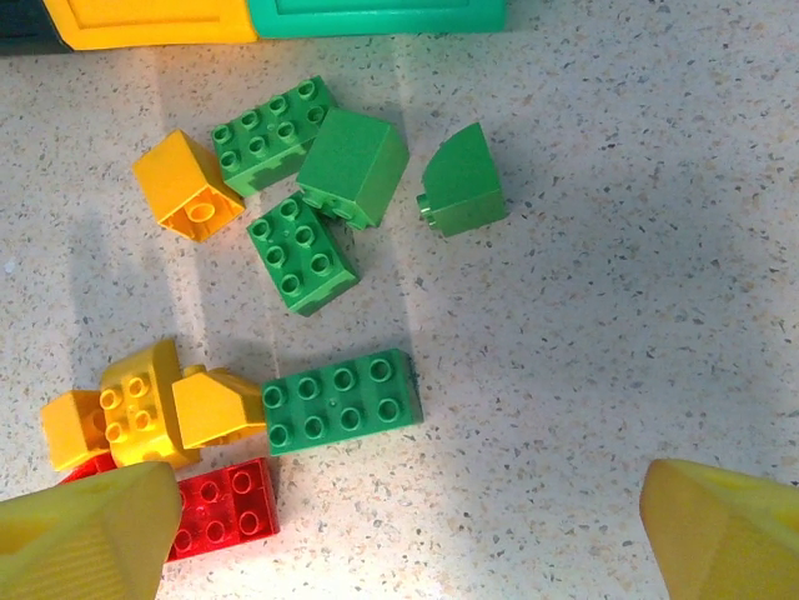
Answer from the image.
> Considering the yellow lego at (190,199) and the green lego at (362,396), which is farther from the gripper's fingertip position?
The yellow lego
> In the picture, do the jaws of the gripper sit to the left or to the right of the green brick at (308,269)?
Right
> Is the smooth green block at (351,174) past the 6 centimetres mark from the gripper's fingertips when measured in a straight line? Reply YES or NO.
YES
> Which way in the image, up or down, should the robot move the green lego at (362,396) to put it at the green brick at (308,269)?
Up
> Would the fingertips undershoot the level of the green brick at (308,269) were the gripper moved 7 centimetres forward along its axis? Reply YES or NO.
YES
